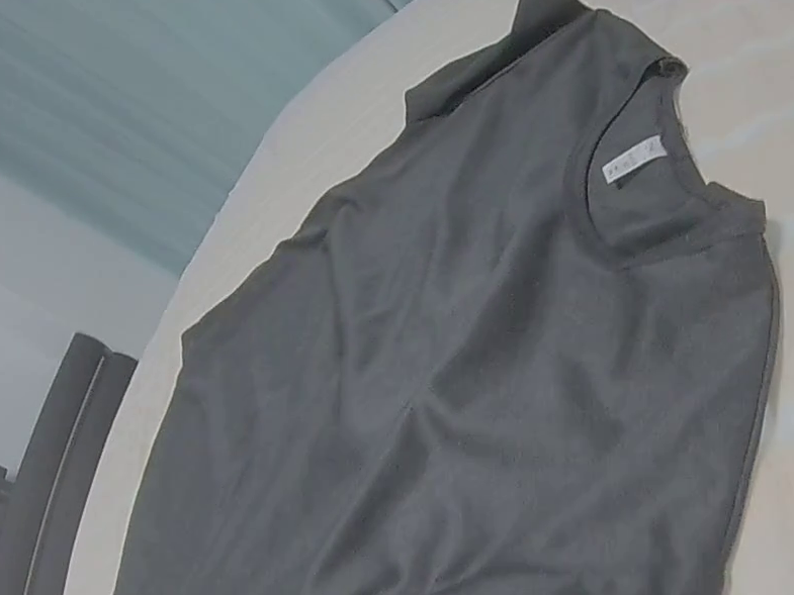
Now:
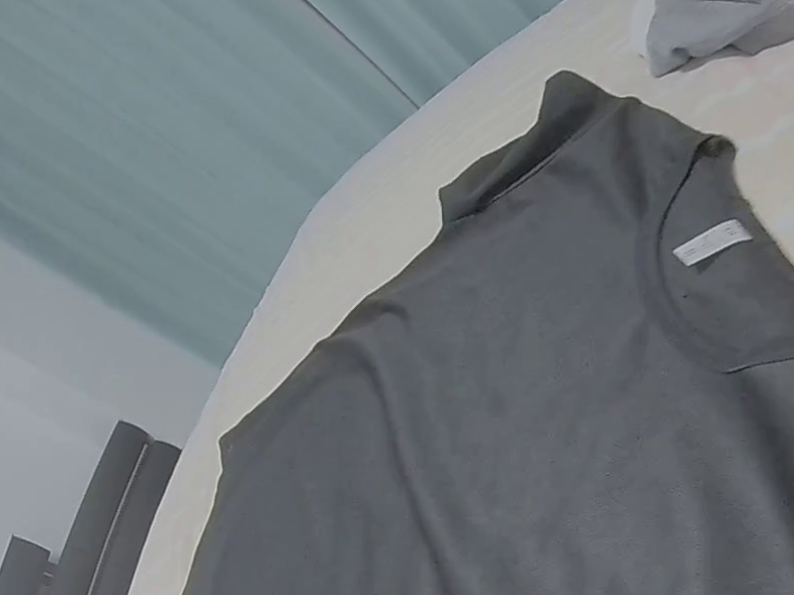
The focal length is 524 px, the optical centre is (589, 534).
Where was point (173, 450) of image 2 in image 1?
[130, 360]
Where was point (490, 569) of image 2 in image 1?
[413, 459]
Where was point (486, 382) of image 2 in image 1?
[427, 282]
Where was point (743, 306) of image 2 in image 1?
[661, 220]
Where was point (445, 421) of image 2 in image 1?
[386, 320]
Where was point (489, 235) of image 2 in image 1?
[447, 138]
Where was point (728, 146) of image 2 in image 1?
[679, 68]
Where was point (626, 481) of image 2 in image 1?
[543, 377]
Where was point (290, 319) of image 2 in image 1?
[252, 222]
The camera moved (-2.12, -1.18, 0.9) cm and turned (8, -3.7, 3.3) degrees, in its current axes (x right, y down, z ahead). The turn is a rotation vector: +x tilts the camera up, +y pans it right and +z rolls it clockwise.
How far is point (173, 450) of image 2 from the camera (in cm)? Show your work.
Same point in image 1: (130, 360)
Lens distortion: too large to triangulate
Estimated depth ~ 196.0 cm
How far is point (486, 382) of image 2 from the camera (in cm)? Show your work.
Same point in image 1: (427, 282)
Lens distortion: too large to triangulate
Estimated depth ~ 27.9 cm
